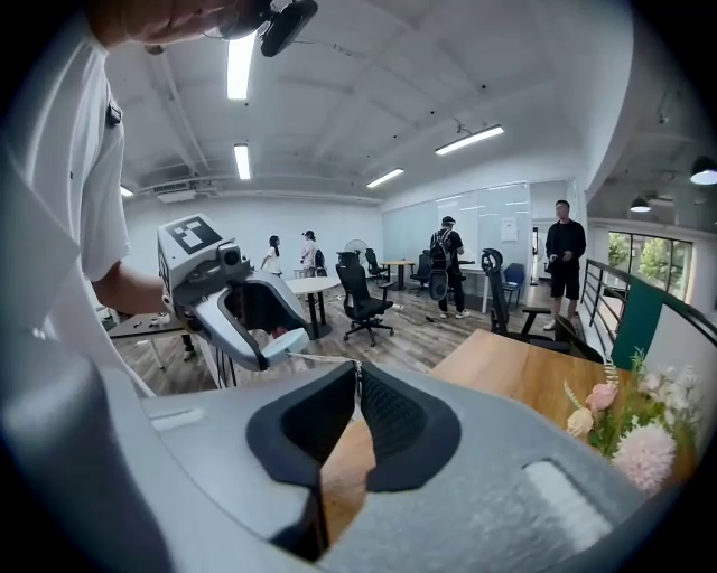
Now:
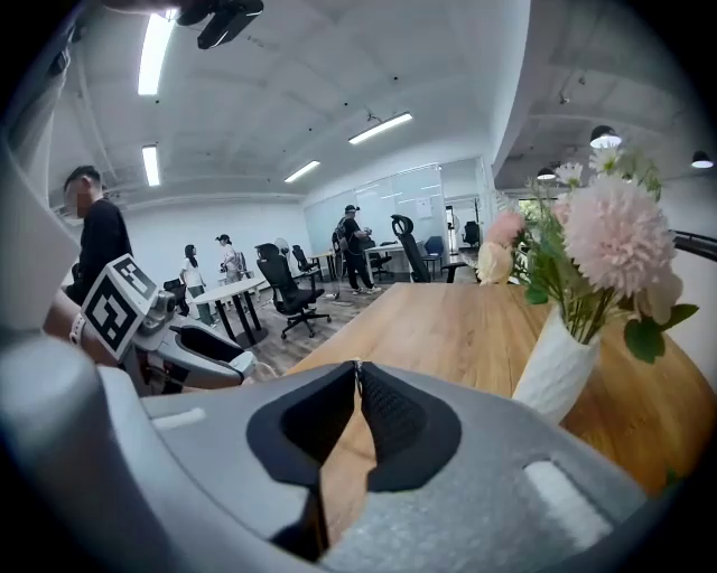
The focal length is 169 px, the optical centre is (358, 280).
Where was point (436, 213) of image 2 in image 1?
[522, 237]
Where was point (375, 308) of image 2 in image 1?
[457, 358]
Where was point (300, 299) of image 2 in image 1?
[370, 308]
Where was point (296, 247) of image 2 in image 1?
[369, 250]
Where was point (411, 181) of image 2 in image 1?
[498, 199]
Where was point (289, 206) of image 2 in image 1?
[368, 209]
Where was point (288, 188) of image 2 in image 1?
[369, 192]
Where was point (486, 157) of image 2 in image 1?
[580, 180]
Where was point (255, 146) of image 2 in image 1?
[341, 150]
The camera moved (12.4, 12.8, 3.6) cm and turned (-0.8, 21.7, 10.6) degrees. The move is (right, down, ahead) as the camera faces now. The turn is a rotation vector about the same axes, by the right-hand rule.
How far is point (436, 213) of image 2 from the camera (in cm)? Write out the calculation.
Same point in image 1: (522, 237)
Lens distortion: too large to triangulate
Depth by eye ≈ 324.1 cm
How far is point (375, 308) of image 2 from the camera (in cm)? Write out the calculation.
Same point in image 1: (457, 358)
Lens distortion: too large to triangulate
Depth by eye ≈ 62.3 cm
